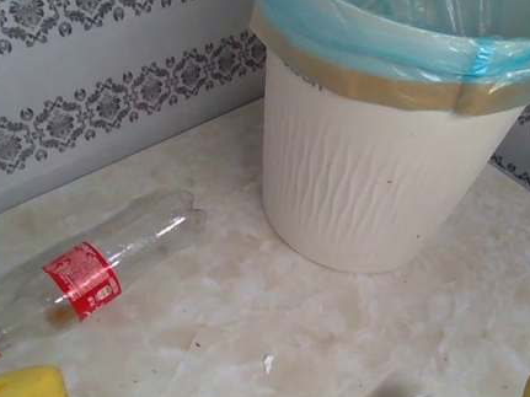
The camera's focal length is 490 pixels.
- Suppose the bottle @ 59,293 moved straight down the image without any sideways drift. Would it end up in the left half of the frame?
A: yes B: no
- A
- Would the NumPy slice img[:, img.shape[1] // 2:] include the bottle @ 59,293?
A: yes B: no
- B
